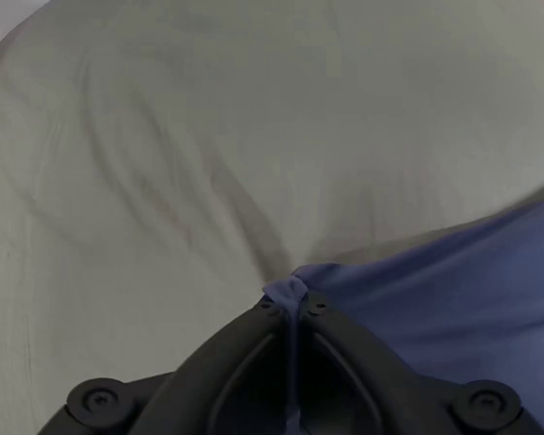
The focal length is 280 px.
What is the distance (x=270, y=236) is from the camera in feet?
0.47

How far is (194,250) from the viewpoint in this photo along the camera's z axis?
147 mm

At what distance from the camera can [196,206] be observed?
15.5 cm

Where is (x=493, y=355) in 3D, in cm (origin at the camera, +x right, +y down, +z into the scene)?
(10.6, 7.5, 9.7)

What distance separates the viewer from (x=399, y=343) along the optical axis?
0.11 meters

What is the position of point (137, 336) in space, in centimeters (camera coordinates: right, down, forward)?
(-7.6, 6.9, 13.7)

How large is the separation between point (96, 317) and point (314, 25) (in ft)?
0.88

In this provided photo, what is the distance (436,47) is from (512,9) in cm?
18.1

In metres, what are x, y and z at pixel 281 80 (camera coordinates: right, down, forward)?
(0.005, -0.094, 0.174)

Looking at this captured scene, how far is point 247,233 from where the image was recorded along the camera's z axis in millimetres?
146

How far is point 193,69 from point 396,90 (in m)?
0.15

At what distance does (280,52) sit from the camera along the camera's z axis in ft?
0.60

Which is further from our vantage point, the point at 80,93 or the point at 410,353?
the point at 80,93

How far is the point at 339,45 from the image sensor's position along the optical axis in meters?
0.18

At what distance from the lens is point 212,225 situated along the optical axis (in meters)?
0.15

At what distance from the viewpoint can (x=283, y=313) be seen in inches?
3.61

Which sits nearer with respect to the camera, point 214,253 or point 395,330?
point 395,330

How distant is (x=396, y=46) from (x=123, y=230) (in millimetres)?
236

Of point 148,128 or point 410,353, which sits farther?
point 148,128

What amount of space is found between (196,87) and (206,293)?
0.14 m

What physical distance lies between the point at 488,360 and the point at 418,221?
8.5 cm

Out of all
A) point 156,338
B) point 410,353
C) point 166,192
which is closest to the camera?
point 410,353

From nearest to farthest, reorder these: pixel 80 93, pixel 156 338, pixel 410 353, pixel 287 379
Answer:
pixel 287 379
pixel 410 353
pixel 156 338
pixel 80 93
